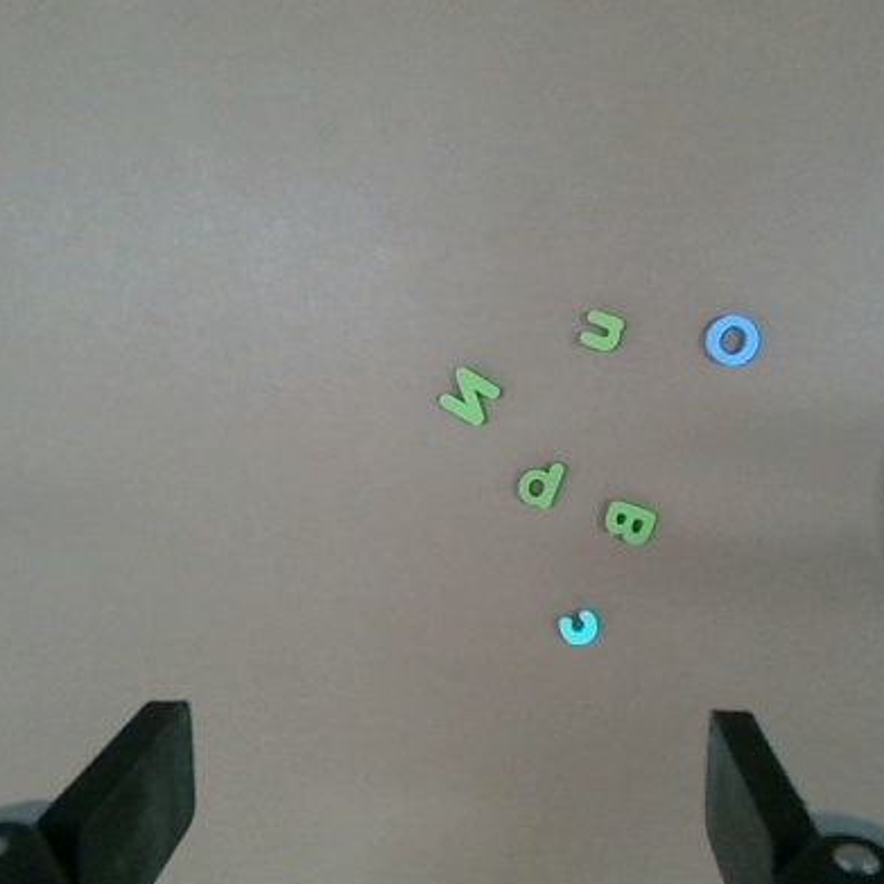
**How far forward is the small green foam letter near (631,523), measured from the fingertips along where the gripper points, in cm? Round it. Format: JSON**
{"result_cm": 42}

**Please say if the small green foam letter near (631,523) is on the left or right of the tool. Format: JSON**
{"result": "right"}

